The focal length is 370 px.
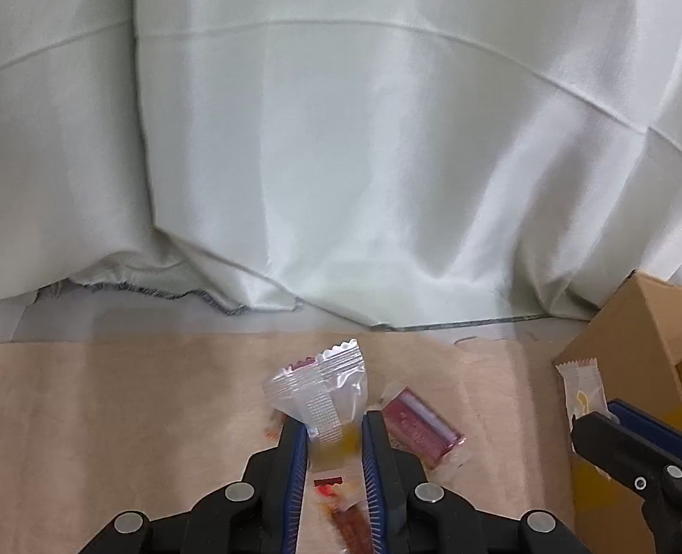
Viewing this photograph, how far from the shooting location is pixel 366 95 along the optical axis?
0.892 ft

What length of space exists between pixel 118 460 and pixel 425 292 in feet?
1.257

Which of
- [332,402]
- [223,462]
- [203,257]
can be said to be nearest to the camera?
[332,402]

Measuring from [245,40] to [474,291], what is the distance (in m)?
0.387

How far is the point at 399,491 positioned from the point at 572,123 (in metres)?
0.300

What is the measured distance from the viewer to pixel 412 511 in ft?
0.221

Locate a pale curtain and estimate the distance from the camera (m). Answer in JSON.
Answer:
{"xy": [358, 144], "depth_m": 0.305}

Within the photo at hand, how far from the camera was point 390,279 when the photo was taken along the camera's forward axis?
0.430m

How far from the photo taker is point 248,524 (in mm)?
65

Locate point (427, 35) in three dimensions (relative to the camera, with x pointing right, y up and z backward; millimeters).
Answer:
(66, 190, -240)

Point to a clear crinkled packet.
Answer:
(322,391)

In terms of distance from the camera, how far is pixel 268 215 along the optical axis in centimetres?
32.8

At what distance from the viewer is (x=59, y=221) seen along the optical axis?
0.250m

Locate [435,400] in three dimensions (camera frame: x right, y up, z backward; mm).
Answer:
(96, -121, -349)

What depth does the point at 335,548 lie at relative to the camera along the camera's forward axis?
0.791 ft

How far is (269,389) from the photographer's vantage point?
105 mm

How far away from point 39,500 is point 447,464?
0.392m

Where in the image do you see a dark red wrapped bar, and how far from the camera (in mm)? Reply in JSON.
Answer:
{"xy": [418, 424], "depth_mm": 293}

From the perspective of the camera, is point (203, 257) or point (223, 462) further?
point (203, 257)

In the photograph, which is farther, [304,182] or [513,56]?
[304,182]
